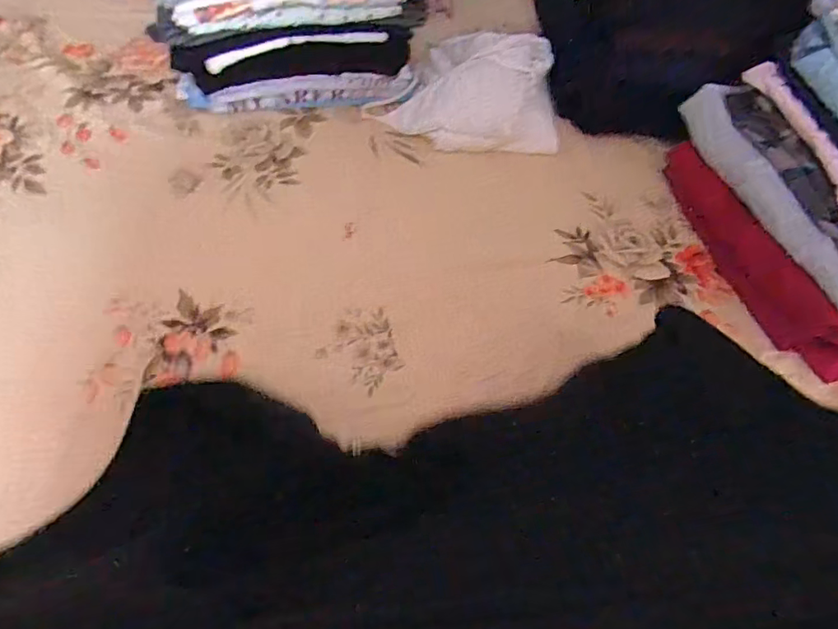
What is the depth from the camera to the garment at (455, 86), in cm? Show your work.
Opposite edges: (375, 117), (555, 123)
Real span across the view ≈ 25.7 cm
Apparent span = √((555 − 375)² + (123 − 117)²) = 180 px
Focal length ≈ 530 px
Depth = focal length × real span ÷ apparent span = 530 × 25.7 ÷ 180 = 75.7 cm
